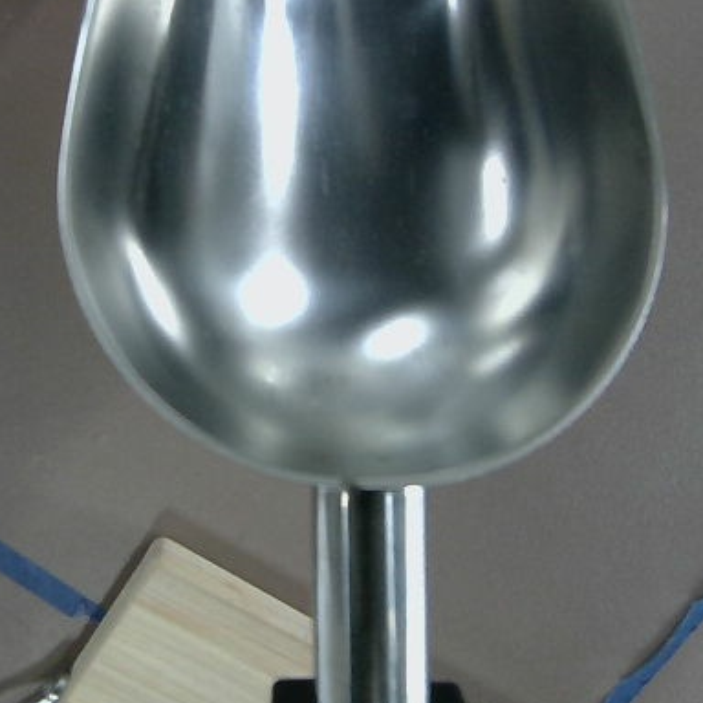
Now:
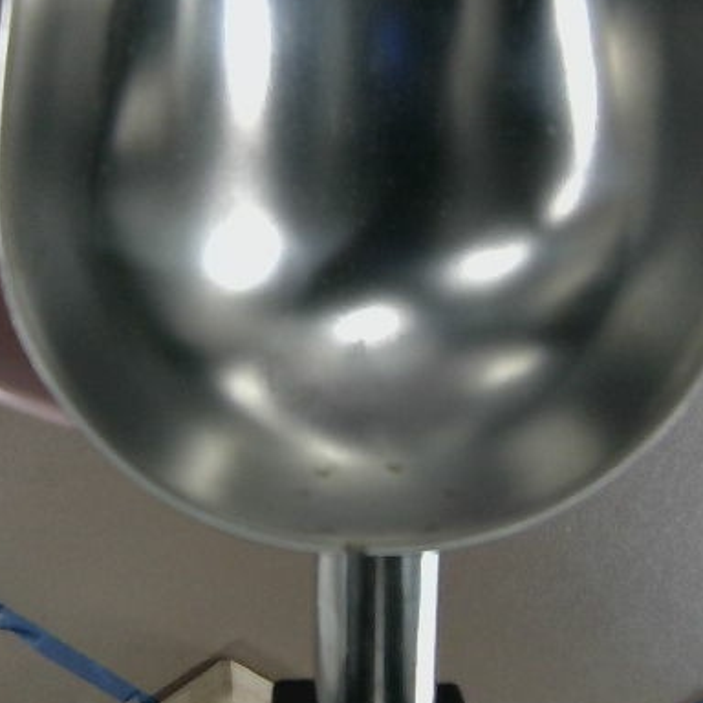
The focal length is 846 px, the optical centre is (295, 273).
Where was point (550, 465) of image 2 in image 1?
moved
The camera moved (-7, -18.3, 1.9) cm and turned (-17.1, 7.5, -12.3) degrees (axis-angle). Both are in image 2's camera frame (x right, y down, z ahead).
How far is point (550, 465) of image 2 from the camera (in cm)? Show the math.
In image 1: it moved, so can't triangulate
Depth by eye ≈ 12.3 cm
